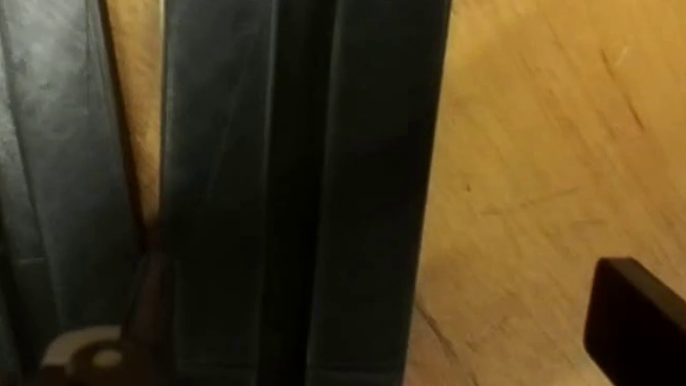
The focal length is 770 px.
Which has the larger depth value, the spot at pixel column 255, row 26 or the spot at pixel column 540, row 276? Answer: the spot at pixel column 540, row 276
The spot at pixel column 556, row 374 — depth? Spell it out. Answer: twenty-four centimetres
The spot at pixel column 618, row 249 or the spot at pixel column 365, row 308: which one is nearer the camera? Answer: the spot at pixel column 365, row 308
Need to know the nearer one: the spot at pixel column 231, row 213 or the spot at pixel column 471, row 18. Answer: the spot at pixel column 231, row 213
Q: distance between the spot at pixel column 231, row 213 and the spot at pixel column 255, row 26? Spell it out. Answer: four centimetres
